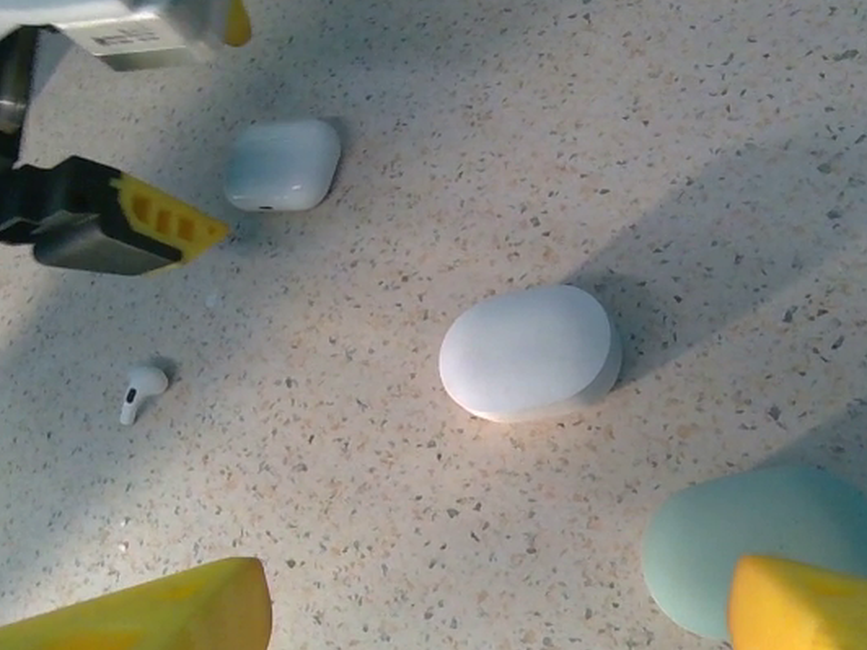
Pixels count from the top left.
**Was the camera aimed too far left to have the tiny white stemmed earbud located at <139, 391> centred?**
No.

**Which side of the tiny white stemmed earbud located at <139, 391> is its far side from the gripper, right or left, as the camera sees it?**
Left.

